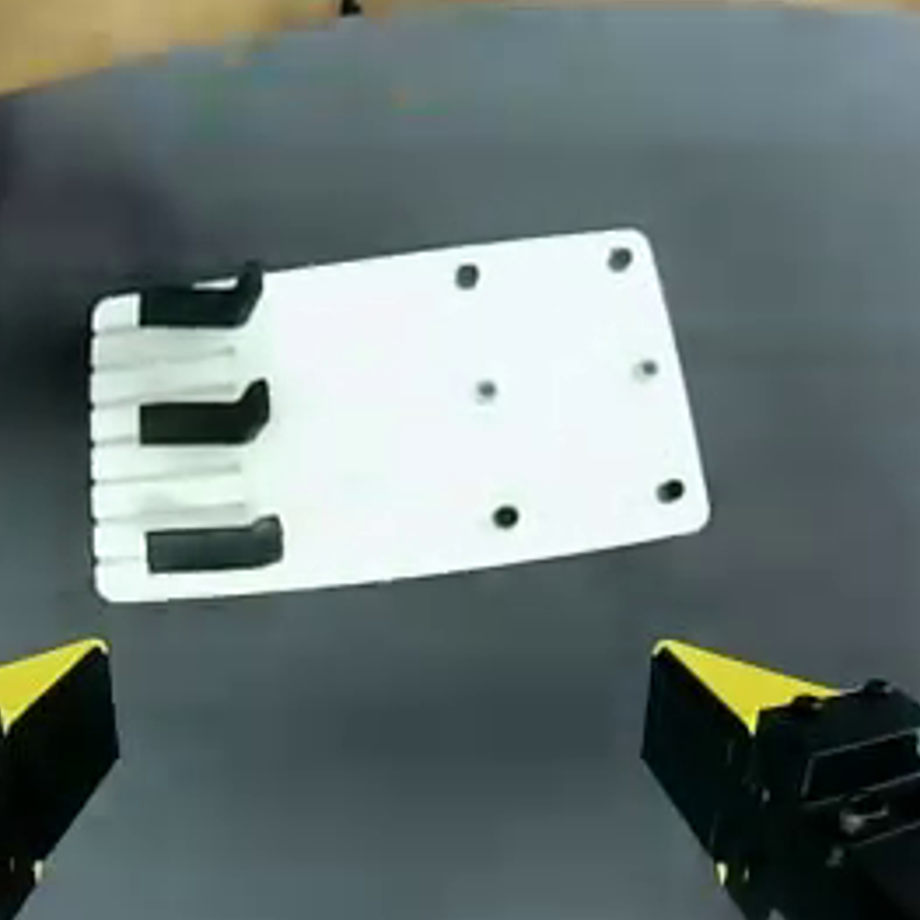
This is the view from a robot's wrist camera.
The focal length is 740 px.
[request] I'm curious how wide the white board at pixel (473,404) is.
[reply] My estimate is 0.158 m.
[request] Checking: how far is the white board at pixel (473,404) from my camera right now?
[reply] 0.353 m from the camera.
